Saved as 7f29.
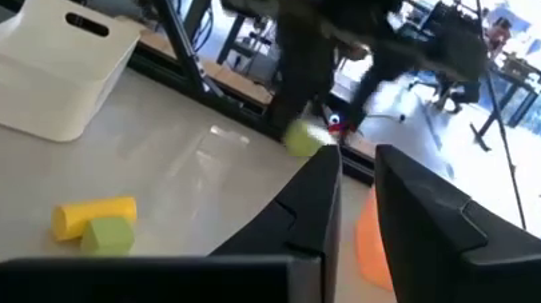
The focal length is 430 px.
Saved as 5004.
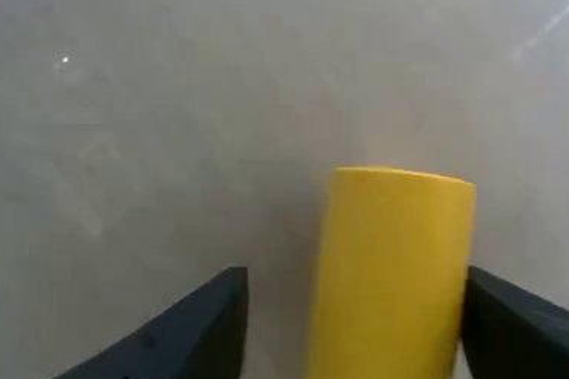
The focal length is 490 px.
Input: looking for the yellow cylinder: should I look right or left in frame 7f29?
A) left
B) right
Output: A) left
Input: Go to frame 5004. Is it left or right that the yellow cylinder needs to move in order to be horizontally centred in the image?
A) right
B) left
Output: B) left
